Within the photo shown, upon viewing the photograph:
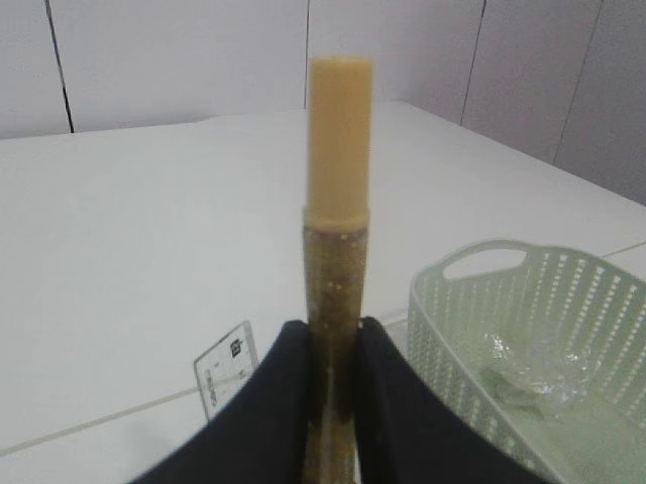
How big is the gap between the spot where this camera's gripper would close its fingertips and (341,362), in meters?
0.01

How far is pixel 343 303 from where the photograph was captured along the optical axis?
102 millimetres

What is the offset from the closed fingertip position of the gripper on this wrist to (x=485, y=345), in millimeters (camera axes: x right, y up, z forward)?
(105, -48, 212)

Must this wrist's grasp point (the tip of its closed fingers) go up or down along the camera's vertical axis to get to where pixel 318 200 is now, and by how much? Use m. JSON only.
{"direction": "up", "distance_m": 0.037}

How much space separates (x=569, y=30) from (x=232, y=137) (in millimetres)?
818

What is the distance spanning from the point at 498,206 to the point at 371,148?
230 millimetres

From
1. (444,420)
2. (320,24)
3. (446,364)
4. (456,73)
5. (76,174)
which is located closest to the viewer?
(444,420)

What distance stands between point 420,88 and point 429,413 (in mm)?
1015

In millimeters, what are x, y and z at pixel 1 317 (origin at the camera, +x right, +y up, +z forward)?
(-256, -73, 398)

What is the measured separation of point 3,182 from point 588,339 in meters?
0.64

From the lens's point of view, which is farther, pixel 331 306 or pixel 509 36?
pixel 509 36

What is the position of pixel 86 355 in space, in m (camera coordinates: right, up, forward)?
(-0.174, -0.095, 0.366)

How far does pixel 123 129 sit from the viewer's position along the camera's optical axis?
79.1cm

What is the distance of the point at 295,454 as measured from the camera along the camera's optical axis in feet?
0.27

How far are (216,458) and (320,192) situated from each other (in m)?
0.05

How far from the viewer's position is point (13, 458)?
11.46 inches

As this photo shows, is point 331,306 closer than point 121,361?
Yes

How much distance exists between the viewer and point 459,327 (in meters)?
0.34

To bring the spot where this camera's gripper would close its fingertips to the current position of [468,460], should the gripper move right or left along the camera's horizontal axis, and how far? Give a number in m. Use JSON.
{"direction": "right", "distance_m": 0.017}

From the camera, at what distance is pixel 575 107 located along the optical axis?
47.98 inches

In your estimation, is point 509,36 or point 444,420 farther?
point 509,36

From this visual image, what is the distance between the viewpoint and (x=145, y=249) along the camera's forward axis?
494mm

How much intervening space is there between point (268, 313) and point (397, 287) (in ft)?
0.40

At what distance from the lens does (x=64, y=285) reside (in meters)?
0.44

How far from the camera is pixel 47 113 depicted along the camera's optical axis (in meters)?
0.76

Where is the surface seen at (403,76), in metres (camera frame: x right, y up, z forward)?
(0.159, 0.300, 0.998)

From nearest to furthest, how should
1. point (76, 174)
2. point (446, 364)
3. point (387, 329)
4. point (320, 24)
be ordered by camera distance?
point (446, 364) → point (387, 329) → point (76, 174) → point (320, 24)
